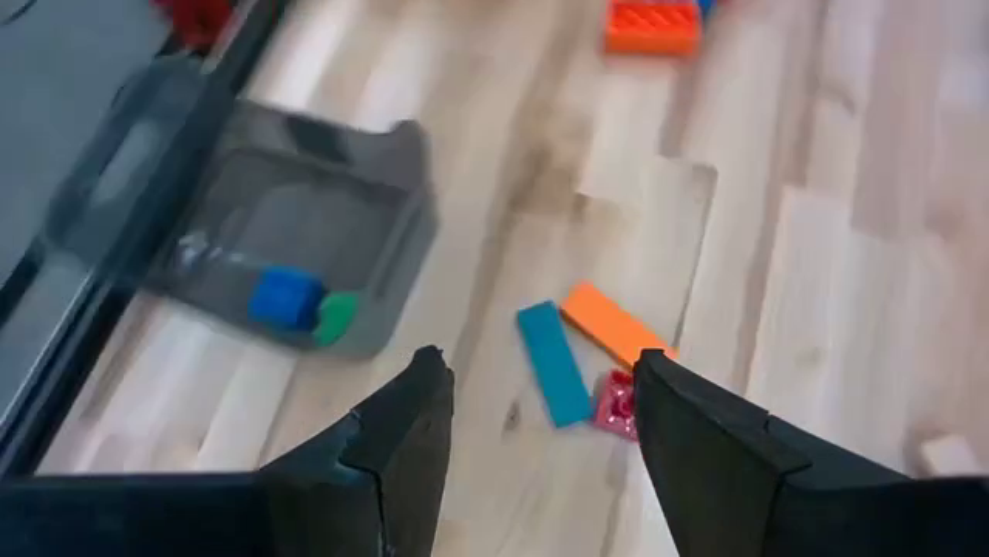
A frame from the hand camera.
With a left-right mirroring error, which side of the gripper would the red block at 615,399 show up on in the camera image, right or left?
left
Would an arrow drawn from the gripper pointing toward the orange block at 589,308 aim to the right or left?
right
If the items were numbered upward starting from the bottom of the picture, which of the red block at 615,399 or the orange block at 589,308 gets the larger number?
the orange block
